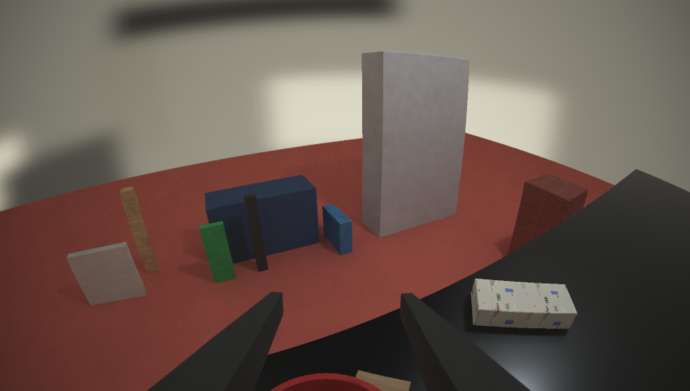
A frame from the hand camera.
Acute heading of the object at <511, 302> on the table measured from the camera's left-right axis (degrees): 16
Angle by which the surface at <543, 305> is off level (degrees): 0
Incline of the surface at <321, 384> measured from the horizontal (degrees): 90
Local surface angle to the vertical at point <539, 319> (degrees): 0
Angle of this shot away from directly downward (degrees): 66
